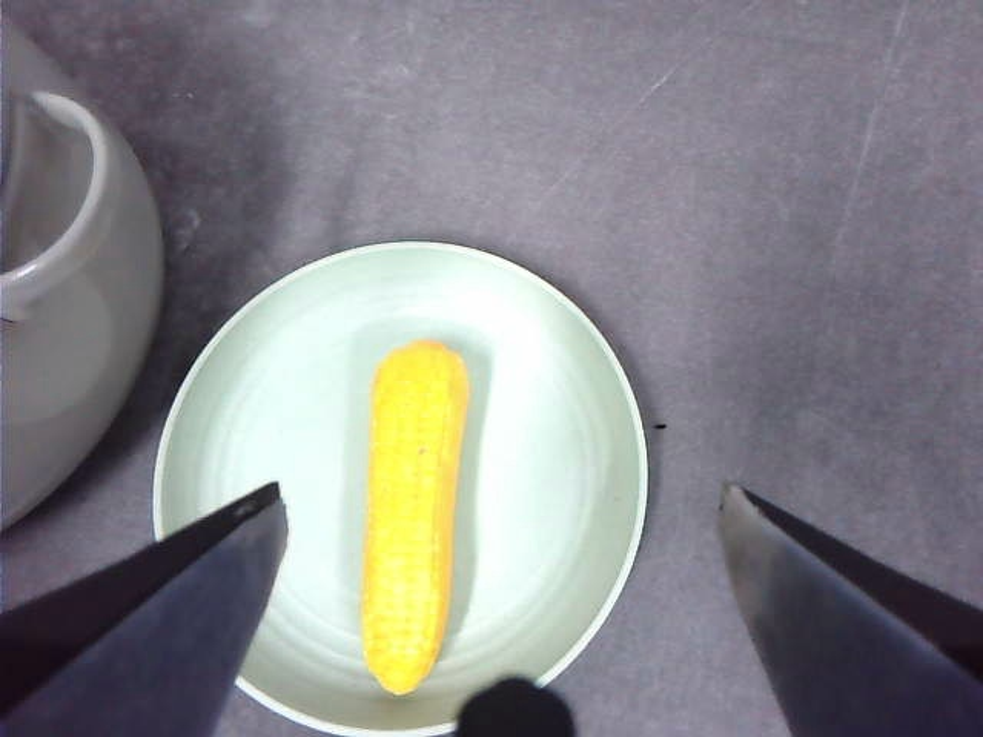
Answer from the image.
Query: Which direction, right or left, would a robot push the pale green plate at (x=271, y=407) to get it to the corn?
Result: Right.
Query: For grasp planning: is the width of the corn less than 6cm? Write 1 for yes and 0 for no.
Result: 1
